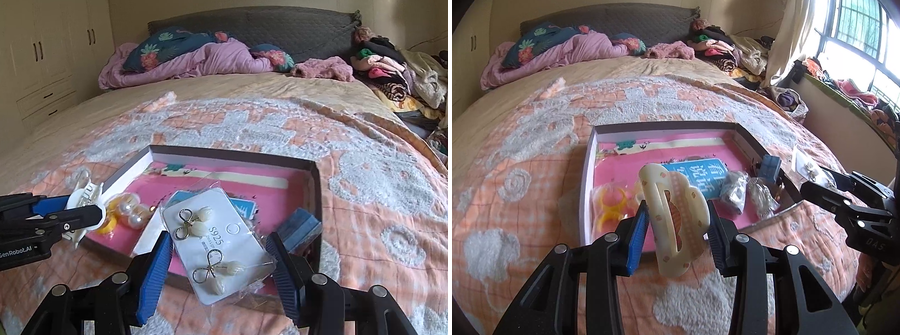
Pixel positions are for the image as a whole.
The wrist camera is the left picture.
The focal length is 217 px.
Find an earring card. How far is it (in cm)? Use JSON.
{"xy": [215, 244], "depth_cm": 10.9}
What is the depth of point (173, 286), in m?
0.203
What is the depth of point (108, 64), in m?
1.434
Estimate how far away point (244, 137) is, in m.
0.476
